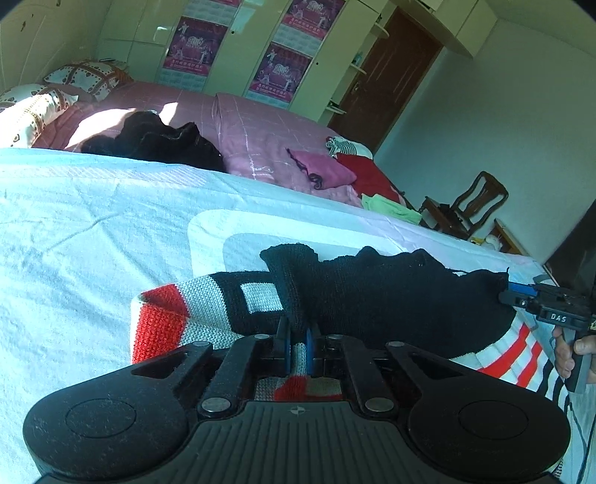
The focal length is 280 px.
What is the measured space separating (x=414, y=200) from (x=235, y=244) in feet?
10.21

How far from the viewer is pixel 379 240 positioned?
295mm

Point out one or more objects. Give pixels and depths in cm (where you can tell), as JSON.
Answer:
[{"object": "wooden chair", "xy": [465, 209], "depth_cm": 231.3}, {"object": "small knitted sweater", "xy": [391, 293]}]

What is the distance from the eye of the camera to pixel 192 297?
0.13 metres

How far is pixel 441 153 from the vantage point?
259.1 cm

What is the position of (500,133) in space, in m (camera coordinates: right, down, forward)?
(1.953, -1.200, 1.960)

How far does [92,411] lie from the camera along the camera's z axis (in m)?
0.05

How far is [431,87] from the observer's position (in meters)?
2.65

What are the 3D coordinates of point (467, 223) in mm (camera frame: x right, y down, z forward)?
(1568, -318, 2238)

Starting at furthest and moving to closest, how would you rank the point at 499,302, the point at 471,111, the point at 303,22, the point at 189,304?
the point at 471,111 → the point at 303,22 → the point at 499,302 → the point at 189,304

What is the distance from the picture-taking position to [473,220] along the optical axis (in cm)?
221.9

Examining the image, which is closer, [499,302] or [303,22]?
[499,302]

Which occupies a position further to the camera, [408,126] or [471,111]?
[408,126]

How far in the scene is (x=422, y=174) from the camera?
2.82 metres

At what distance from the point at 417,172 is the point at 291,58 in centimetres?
188.1

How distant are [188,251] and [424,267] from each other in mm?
228

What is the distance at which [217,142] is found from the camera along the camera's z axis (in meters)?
0.96

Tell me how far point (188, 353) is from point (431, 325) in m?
0.19
